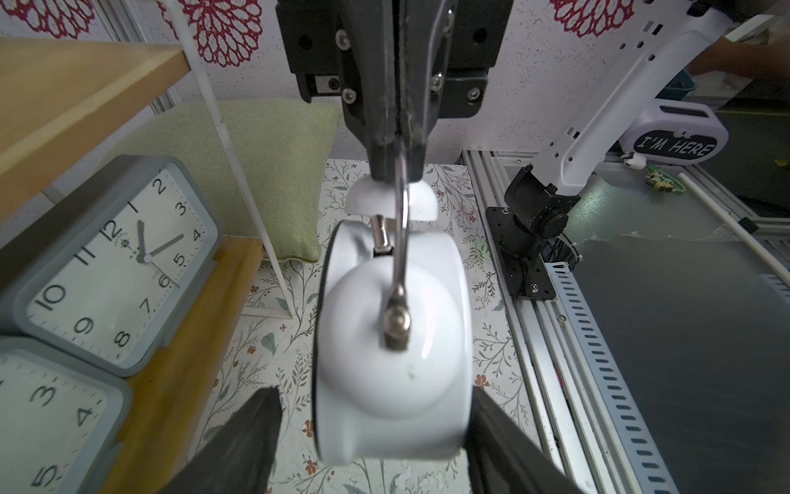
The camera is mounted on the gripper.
Prompt: Sideways adjustment for the grey clock located at column 105, row 271?
Response: 17.8 centimetres to the left

Prompt: Is the white dial located at column 105, row 304 to the gripper's left or to its right?
Response: left

